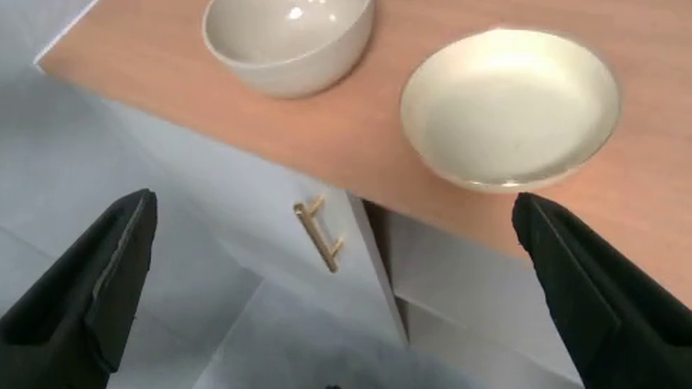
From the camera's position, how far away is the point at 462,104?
36.7cm

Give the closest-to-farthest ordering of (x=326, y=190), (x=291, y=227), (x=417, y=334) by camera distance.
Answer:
(x=326, y=190) < (x=291, y=227) < (x=417, y=334)

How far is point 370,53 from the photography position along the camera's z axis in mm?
415

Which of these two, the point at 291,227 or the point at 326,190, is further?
the point at 291,227

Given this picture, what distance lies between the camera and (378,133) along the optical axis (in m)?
0.368

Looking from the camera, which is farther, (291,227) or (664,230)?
(291,227)

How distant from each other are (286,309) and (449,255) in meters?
0.576

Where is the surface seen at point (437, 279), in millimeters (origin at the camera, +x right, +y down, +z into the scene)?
(126, 120, 661)

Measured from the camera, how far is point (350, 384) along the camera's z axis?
3.338 feet

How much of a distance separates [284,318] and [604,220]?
3.047ft

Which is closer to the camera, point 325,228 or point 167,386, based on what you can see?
point 325,228

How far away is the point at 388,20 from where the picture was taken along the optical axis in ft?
1.420

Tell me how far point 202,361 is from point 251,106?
873 millimetres

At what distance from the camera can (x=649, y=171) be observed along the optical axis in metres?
0.309

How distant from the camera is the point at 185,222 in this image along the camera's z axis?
882mm

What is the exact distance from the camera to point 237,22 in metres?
0.422

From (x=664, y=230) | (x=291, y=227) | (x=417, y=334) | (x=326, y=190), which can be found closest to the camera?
(x=664, y=230)

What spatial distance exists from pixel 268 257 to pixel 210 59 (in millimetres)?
492

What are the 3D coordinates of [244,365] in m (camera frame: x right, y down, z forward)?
(-0.246, 0.412, 1.090)

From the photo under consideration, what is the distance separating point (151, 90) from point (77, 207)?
0.331 m

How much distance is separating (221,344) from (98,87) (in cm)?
81.5

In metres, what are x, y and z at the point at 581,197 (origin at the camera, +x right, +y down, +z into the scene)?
(0.147, 0.002, 0.309)

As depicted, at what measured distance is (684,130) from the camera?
320 mm
